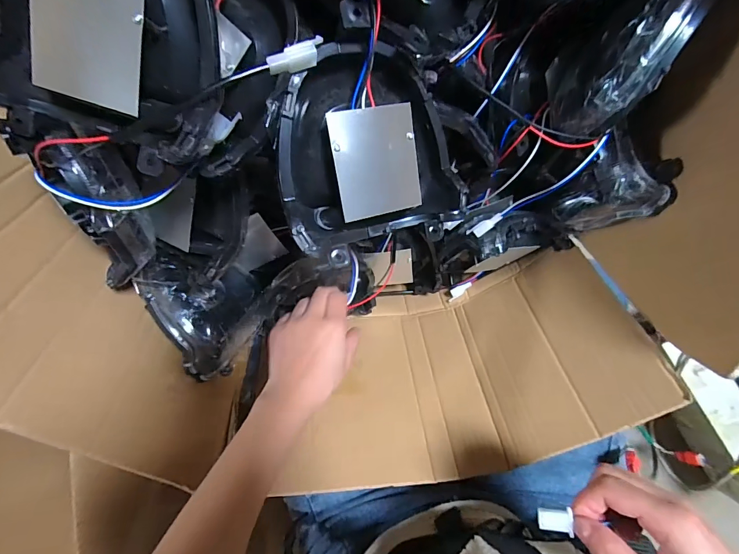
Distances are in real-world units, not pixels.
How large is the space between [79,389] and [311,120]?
0.910ft

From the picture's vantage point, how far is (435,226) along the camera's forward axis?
0.978 ft

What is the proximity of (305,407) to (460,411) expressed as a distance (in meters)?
0.191

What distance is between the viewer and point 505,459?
37.7cm

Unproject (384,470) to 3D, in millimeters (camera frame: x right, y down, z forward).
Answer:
(15, 194, 384)

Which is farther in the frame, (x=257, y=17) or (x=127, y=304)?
(x=127, y=304)

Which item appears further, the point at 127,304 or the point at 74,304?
the point at 127,304

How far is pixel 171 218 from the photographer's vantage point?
0.351m

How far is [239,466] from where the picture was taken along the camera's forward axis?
0.286 metres

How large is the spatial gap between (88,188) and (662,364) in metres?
0.466

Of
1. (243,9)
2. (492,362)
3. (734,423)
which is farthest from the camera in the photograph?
(734,423)

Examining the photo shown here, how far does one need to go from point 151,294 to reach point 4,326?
0.340 ft

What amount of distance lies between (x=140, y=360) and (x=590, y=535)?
372mm

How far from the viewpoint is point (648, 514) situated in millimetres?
213

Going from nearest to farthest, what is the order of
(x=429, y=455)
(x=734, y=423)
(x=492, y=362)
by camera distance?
(x=429, y=455) < (x=492, y=362) < (x=734, y=423)

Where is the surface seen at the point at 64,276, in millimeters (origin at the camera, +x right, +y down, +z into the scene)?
(-265, 0, 333)

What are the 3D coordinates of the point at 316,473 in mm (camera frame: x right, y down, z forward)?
(-51, 190, 371)

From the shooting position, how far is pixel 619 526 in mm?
245

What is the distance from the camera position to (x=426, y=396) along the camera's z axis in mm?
442

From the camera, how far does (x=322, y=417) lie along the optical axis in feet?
1.363

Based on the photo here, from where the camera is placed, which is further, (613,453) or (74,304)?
(613,453)

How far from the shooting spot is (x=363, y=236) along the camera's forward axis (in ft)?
0.970

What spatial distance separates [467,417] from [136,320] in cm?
35.1
